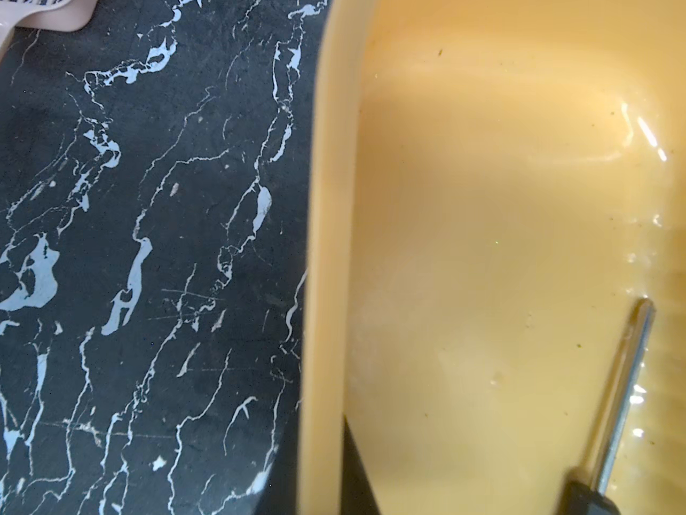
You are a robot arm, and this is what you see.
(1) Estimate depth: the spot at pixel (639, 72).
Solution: 123mm
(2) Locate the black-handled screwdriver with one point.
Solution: (622, 390)
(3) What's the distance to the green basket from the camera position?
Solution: The camera can't see the green basket from here.
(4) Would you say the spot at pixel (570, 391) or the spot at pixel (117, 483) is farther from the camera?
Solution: The spot at pixel (117, 483)
